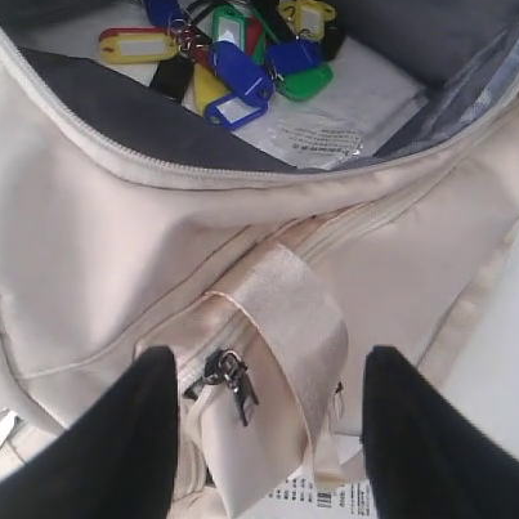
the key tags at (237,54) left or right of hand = Left
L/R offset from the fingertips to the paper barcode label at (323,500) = Right: 31 mm
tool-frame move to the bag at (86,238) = Left: 54 mm, up: 1 mm, forward: 75 mm
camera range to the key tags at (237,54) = 381 mm
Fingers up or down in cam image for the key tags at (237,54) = Up
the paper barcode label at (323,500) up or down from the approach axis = Down
